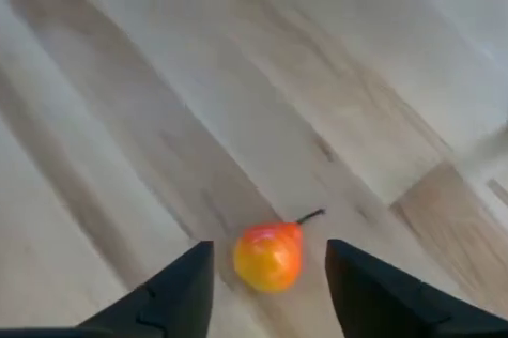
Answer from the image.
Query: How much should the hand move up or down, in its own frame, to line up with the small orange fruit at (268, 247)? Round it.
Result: It's 2 cm down in the gripper's frame.
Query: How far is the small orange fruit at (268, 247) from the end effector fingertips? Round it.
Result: About 4 cm straight-line.
